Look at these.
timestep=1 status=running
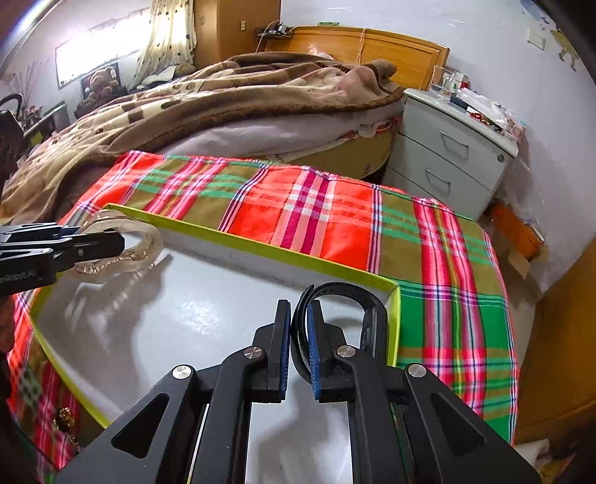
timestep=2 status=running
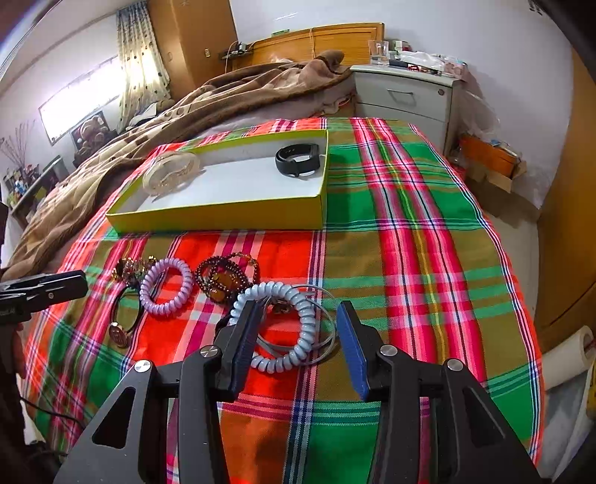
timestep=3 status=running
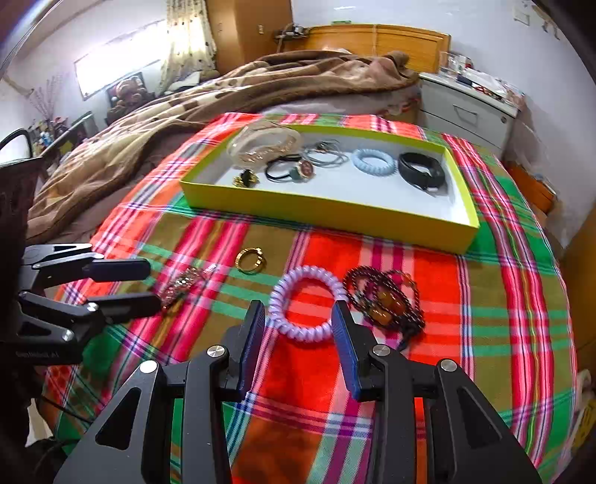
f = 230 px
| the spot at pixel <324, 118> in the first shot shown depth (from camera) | 503 mm |
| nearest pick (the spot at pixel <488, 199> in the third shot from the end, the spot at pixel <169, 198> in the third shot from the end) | The spot at pixel <169, 198> in the third shot from the end |
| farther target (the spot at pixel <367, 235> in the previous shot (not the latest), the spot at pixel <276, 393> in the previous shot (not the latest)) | The spot at pixel <367, 235> in the previous shot (not the latest) |
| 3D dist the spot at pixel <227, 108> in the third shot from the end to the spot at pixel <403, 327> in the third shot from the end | 527 mm |
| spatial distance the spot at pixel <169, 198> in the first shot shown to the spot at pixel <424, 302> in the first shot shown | 274 mm |
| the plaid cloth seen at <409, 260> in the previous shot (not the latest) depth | 155 mm |
